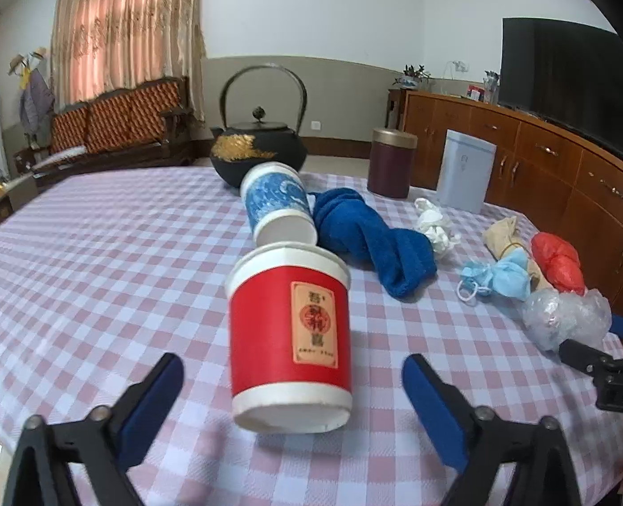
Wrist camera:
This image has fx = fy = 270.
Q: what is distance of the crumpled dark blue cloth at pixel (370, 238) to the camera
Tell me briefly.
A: Estimated at 226 mm.
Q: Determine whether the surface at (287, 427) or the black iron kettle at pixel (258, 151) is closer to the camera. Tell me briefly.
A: The surface at (287, 427), I think.
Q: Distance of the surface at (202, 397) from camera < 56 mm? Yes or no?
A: No.
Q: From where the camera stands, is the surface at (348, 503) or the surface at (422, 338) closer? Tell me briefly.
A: That would be the surface at (348, 503).
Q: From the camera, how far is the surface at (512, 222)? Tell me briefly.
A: Around 262 mm.
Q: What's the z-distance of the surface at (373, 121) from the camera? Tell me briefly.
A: The depth is 2388 mm.
